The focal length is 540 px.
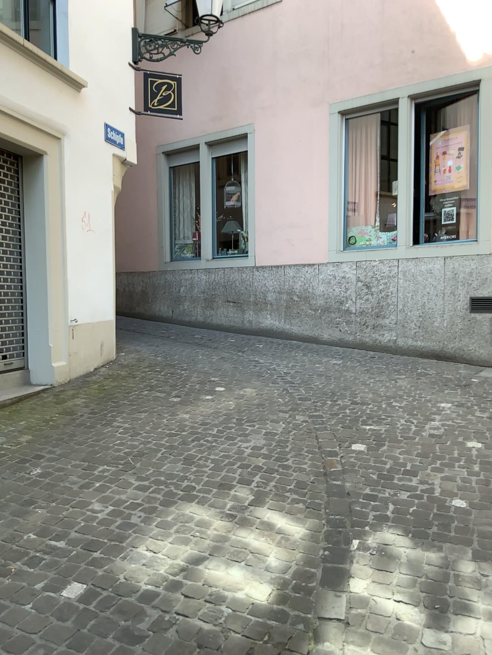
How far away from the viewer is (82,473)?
3.30m

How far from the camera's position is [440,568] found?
2326mm

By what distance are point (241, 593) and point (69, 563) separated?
2.54 ft

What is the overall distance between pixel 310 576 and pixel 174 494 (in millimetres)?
1010

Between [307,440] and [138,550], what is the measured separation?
67.0 inches

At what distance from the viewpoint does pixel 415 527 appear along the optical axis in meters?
2.66

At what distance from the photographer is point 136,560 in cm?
239

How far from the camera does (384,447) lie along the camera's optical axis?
12.2 feet

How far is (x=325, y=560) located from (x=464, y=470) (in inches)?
51.5

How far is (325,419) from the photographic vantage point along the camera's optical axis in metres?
4.30

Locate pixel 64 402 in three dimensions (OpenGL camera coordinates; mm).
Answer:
(-1600, -667, -4750)

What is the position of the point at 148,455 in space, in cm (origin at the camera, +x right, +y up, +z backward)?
(-65, -86, -359)

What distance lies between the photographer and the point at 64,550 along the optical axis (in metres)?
2.47

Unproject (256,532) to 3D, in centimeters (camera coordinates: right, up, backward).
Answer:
(4, -101, -264)

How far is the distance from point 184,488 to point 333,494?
84 cm

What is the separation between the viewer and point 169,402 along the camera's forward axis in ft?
15.6

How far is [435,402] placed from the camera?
4652 millimetres
